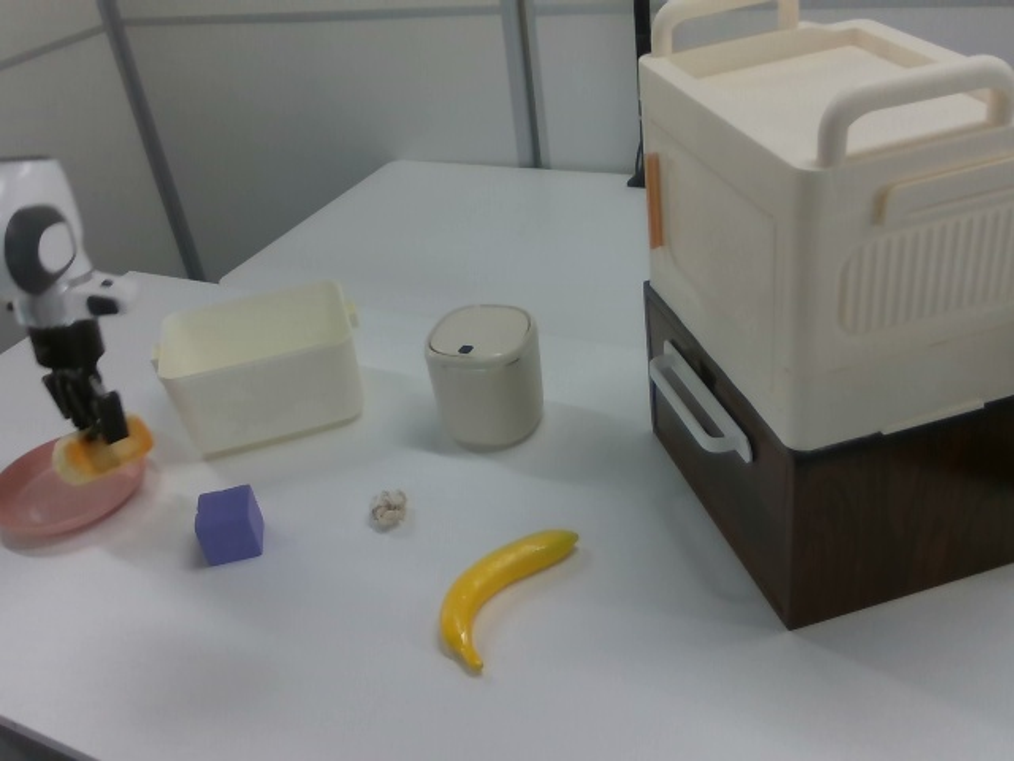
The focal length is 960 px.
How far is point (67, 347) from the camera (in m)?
1.07
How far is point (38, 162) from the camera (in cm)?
99.4
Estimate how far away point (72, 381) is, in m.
1.10
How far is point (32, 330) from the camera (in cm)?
107.5
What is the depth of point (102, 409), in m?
1.09
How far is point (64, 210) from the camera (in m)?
1.02
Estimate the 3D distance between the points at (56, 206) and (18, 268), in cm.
10.7
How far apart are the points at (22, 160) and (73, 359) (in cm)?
22.1
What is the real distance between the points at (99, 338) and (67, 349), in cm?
4.0
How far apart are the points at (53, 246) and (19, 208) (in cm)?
4.6
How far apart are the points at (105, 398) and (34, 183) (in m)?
0.25
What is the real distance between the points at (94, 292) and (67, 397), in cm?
15.1
